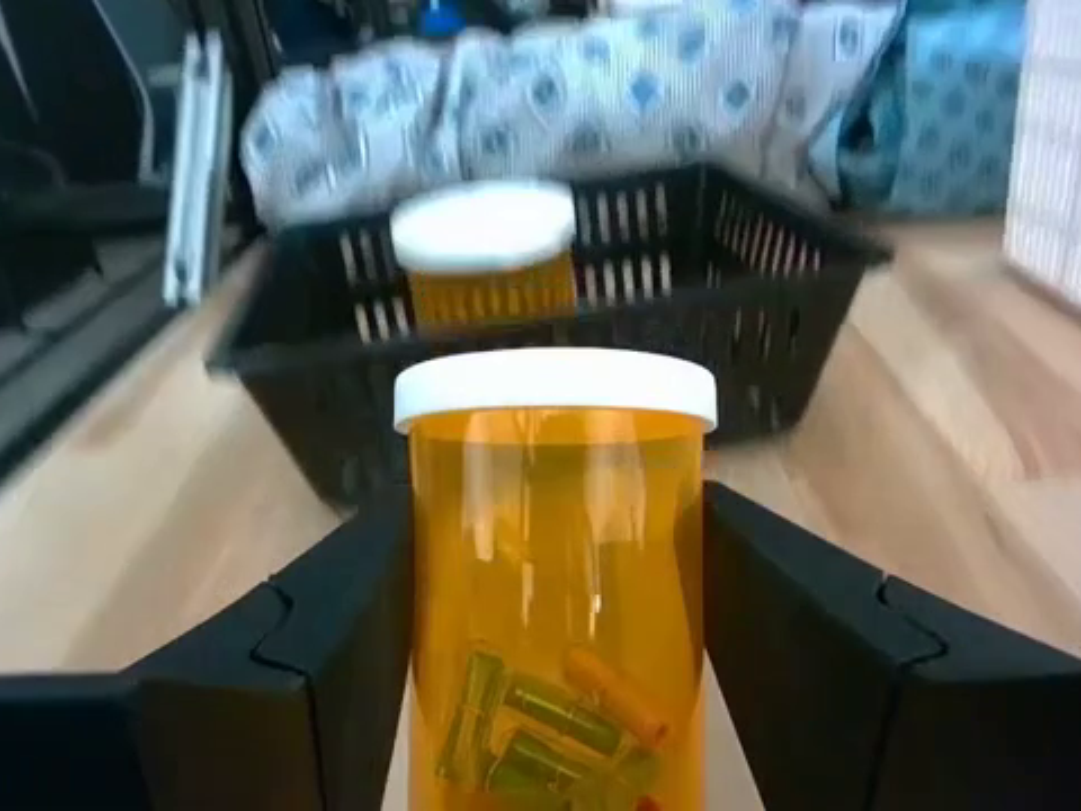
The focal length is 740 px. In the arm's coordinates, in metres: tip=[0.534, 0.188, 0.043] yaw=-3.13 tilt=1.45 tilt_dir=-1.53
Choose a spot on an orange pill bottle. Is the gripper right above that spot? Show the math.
Orange pill bottle: at (555, 591)
Spot straight below the gripper: (602, 742)
Offset right in the image ≈ -0.002 m
Offset up in the image ≈ -0.024 m, after correcting for the viewing angle (in raw pixels, the point is above the landing spot)
Image right, in the arm's axes = (cos(yaw), sin(yaw)) = (cos(-3.13), sin(-3.13)) = (-1.000, -0.012)
Image up, in the arm's axes = (-sin(yaw), cos(yaw)) = (0.012, -1.000)
Move = offset right * image right + offset up * image up = -0.002 * (-1.000, -0.012) + (-0.024) * (0.012, -1.000) = (0.002, 0.024) m
Goal = tip + move = (0.534, 0.188) + (0.002, 0.024) = (0.536, 0.212) m
Distance to move = sqrt(0.002^2 + 0.024^2) = 0.024 m
Lined up (within 0.02 m)? 0.024 >= 0.02, so no
